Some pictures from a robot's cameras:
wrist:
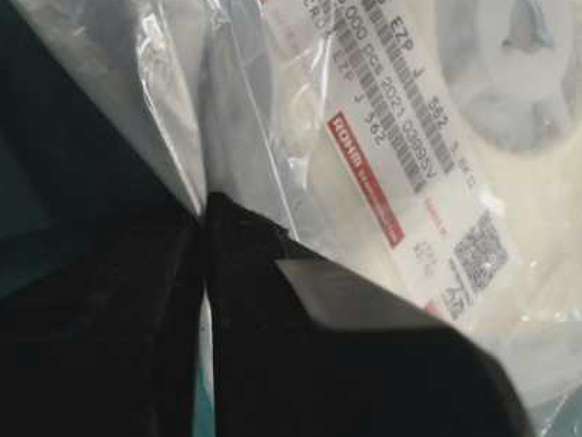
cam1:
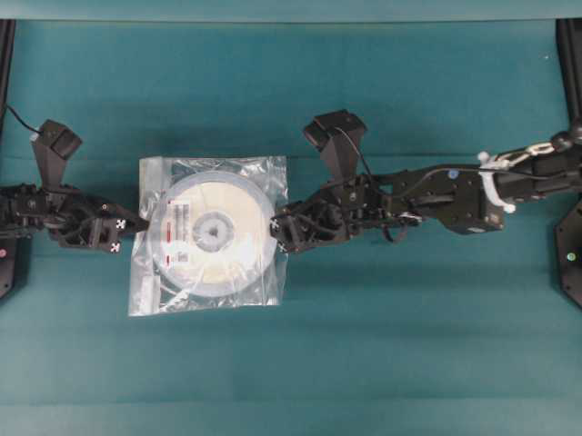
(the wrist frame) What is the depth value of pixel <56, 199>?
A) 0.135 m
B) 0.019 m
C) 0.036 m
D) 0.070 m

A

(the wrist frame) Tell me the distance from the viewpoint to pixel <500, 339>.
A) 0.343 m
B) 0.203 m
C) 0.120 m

B

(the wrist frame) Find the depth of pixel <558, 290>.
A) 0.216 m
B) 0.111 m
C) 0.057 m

A

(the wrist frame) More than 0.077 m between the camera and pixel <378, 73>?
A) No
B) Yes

B

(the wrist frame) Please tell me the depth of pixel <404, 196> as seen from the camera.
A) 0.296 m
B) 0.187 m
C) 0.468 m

B

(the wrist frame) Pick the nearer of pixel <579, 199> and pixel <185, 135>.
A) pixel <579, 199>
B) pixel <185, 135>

B

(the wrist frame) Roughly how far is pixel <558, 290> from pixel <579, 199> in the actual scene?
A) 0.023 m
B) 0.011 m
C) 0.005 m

A

